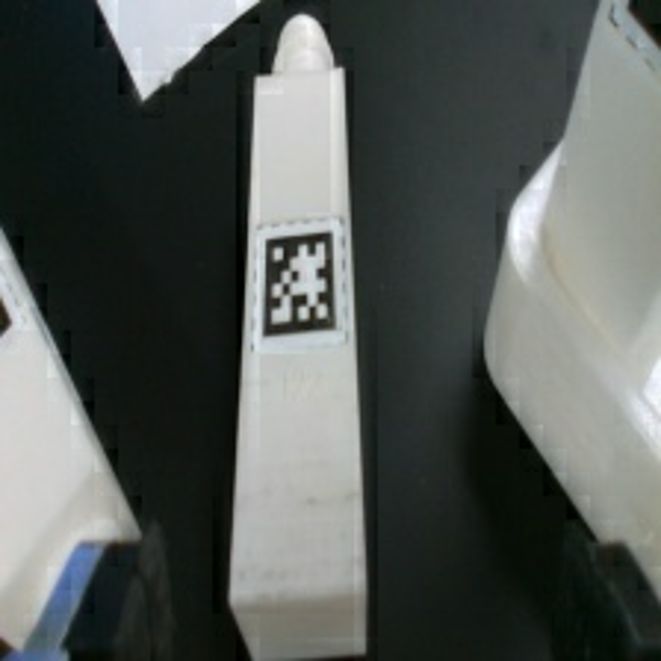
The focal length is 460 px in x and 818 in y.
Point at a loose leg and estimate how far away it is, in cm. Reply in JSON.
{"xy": [299, 355], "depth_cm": 12.0}
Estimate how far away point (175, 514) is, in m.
0.141
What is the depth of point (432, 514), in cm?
13.7
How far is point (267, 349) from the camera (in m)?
0.121
